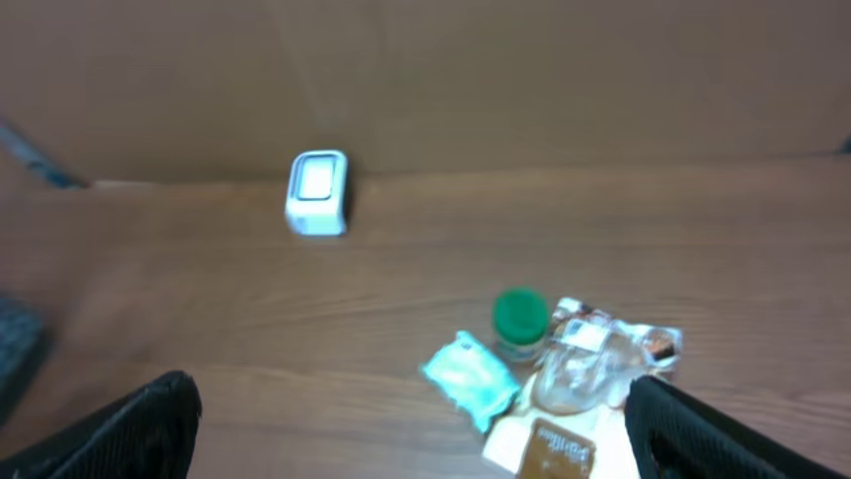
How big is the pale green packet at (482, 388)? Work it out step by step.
Real span ≈ 10.7 cm
Edges: (443, 349), (504, 410)
Span in pixels = √((504 − 443)² + (410 − 349)²) = 86 px
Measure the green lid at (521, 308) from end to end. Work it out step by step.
Real span ≈ 6.7 cm
Edges: (521, 288), (521, 345)
Span in pixels = 345 − 288 = 57 px
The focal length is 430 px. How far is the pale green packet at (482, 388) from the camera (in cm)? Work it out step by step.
Distance = focal length × real span ÷ span in pixels = 430 × 10.7 ÷ 86 = 53.5 cm
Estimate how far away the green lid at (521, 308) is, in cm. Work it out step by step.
Distance = focal length × real span ÷ span in pixels = 430 × 6.7 ÷ 57 = 50.5 cm
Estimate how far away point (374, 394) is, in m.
0.56
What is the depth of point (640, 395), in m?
0.09
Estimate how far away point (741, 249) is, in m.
0.59
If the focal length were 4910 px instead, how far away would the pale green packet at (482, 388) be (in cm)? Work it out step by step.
Distance = focal length × real span ÷ span in pixels = 4910 × 10.7 ÷ 86 = 610.9 cm
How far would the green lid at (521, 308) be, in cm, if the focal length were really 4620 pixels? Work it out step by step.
Distance = focal length × real span ÷ span in pixels = 4620 × 6.7 ÷ 57 = 543.1 cm
